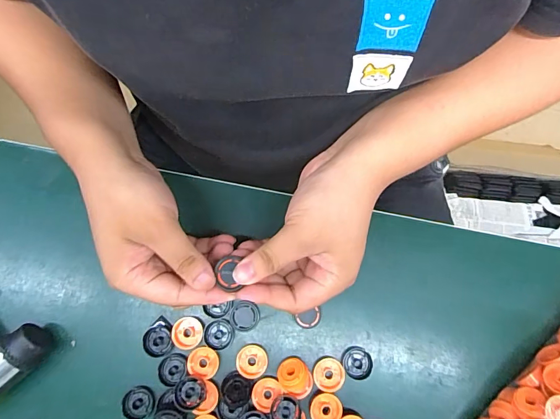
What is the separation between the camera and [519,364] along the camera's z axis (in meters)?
0.328

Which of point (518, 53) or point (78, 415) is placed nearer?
point (518, 53)

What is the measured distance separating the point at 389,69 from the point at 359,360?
0.236 metres

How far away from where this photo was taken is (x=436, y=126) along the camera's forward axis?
0.275 meters

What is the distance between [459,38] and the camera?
0.739ft

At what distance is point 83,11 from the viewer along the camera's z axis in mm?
229

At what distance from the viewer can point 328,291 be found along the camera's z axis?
27.3cm

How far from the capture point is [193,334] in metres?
0.334

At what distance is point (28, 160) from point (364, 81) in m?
0.322

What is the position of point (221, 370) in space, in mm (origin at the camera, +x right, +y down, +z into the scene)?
(-49, 135, 327)

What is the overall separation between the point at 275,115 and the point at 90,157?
0.141 metres

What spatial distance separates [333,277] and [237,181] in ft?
0.457

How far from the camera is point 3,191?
0.367 meters

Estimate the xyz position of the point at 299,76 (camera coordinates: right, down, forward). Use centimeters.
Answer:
(1.3, -8.9, 25.4)

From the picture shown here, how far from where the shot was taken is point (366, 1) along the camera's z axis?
0.654 ft

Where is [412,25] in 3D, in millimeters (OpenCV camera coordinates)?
(73, -101, 208)

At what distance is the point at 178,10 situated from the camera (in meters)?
0.216

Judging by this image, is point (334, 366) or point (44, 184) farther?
point (44, 184)

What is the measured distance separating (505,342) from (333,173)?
226mm

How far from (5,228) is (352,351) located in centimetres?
33.3

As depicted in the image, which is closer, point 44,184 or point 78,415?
point 78,415

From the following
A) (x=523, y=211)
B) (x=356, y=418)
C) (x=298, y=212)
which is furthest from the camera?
(x=523, y=211)

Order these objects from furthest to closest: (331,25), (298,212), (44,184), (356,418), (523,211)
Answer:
1. (523,211)
2. (44,184)
3. (356,418)
4. (298,212)
5. (331,25)
